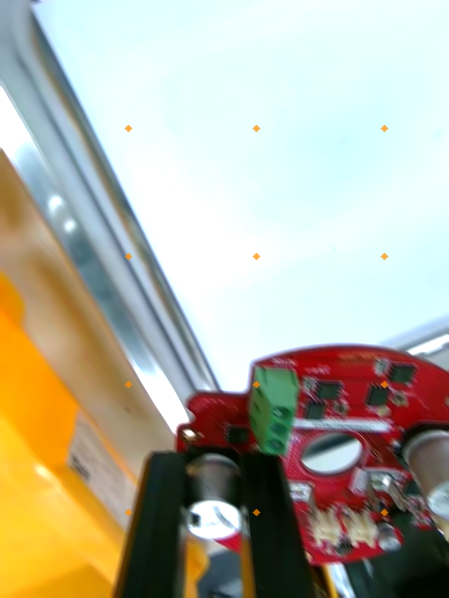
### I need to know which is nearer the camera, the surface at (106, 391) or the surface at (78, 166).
the surface at (78, 166)

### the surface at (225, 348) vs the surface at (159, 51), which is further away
the surface at (225, 348)

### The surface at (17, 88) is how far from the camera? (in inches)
4.7 in

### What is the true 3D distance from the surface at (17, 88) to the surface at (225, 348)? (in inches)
5.6 in

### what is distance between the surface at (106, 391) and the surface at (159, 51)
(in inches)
6.4 in

